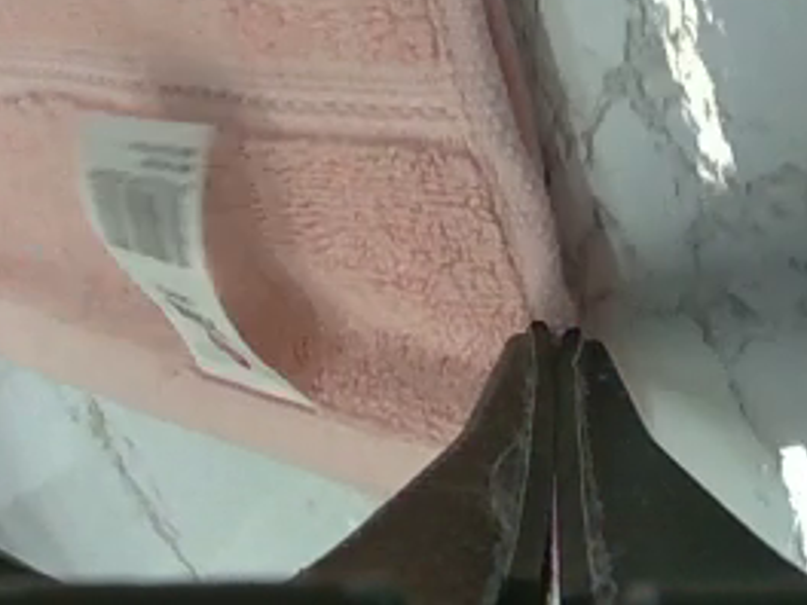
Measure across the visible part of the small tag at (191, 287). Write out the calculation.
Actual size ≈ 4.7 cm
Edge pixels: (131, 121), (224, 379)
Apparent size = √((224 - 131)² + (379 - 121)²) = 274 px
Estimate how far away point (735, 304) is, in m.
0.14
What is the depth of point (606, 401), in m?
0.12
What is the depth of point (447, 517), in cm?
8.9
